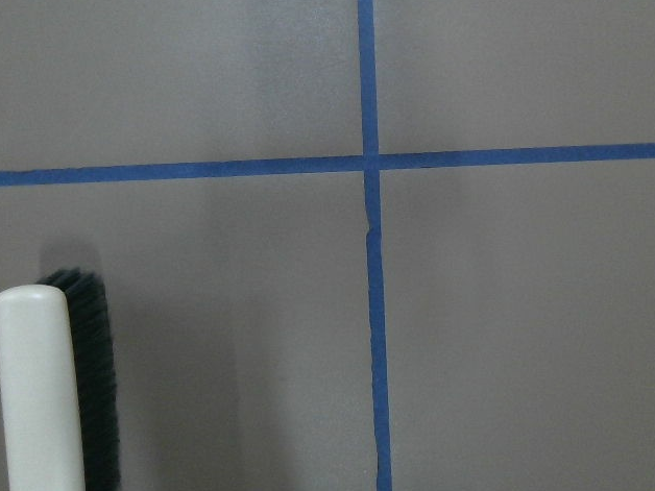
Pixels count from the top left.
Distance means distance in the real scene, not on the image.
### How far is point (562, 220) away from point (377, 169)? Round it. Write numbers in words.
Twelve centimetres

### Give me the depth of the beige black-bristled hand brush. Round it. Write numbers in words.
Twenty-six centimetres

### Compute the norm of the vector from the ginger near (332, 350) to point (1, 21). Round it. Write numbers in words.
No ginger in view

